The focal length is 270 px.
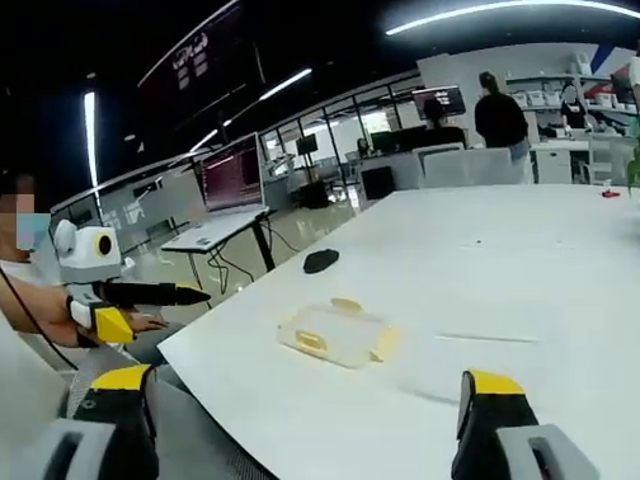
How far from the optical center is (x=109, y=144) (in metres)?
3.10

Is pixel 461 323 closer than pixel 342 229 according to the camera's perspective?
Yes

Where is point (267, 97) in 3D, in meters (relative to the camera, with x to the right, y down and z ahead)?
(-1.059, -2.982, 4.938)

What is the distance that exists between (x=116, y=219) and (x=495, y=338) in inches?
218.51

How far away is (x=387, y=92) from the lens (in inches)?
178.49

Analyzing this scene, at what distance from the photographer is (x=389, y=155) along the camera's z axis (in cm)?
407.3

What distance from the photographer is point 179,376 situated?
1.228 feet

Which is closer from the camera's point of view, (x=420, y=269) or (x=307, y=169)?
(x=420, y=269)

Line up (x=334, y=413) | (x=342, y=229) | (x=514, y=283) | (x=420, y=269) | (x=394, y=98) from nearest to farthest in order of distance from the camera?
(x=334, y=413)
(x=514, y=283)
(x=420, y=269)
(x=342, y=229)
(x=394, y=98)

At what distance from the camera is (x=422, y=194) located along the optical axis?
108.6cm

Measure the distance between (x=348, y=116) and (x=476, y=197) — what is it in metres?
4.59

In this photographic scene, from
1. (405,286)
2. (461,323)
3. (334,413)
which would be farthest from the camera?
(405,286)

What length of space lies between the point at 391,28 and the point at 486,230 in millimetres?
4394

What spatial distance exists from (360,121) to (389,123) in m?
0.56

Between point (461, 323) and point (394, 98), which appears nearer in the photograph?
point (461, 323)

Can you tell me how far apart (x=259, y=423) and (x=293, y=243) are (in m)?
3.14

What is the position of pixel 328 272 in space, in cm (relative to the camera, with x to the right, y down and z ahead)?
(2.0, 7.7, 63.4)

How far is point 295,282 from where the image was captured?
62.9cm

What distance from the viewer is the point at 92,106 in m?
1.97

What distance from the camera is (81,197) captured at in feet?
11.59

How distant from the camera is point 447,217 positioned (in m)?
0.74

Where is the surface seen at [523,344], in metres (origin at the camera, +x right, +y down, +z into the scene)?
(0.263, 0.132, 0.250)

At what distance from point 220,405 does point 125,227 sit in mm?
5198
